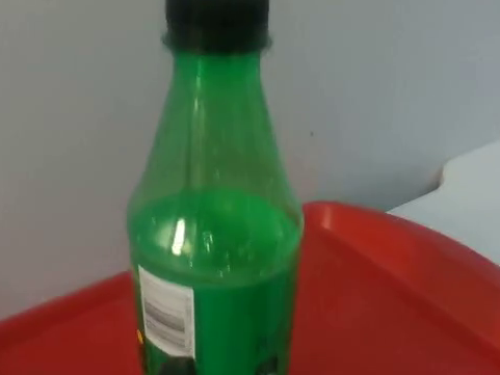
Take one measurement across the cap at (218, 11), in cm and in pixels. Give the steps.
Actual span: about 2.8 cm
Endpoints: (166, 10), (267, 13)
Span in the image = sqrt((267 - 166)^2 + (13 - 10)^2) = 101 px
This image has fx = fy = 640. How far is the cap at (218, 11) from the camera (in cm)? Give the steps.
Distance = focal length * actual span / span in the image = 640 * 2.8 / 101 = 17.7 cm
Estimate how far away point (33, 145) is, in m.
0.34
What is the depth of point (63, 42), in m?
0.32
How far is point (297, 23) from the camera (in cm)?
41.0
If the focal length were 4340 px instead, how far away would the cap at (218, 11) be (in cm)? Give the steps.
Distance = focal length * actual span / span in the image = 4340 * 2.8 / 101 = 120.3 cm
